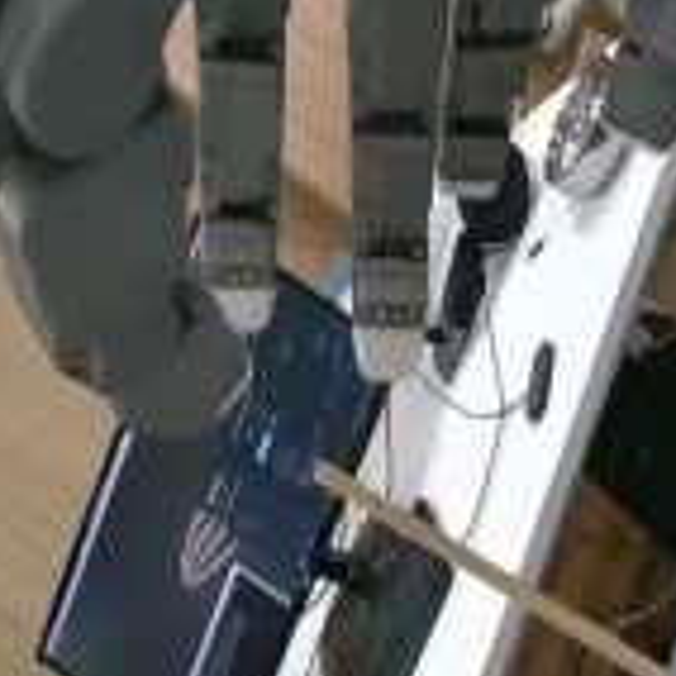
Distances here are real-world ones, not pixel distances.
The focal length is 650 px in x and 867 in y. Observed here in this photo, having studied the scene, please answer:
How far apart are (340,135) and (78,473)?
4.986ft

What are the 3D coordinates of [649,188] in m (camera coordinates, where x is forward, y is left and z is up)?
(0.601, -0.293, 0.106)

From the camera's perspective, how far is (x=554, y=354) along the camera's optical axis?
2.155 feet

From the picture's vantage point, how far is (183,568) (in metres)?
0.944

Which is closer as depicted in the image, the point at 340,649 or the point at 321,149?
the point at 340,649

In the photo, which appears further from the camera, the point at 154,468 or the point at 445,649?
the point at 154,468

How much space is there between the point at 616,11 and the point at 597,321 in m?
2.460

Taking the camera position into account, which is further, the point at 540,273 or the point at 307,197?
the point at 307,197

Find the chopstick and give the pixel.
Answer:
(530, 597)

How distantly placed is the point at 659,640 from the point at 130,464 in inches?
43.83

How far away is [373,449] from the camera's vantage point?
3.778 feet

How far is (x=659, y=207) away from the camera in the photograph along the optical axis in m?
0.594

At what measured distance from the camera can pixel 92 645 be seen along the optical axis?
3.146 feet

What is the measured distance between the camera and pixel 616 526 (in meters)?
1.645

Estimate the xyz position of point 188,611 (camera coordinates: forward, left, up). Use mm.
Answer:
(945, 215, -297)

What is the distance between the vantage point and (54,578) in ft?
8.917

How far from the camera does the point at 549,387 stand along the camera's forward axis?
64.0 cm

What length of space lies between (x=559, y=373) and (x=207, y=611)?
576mm
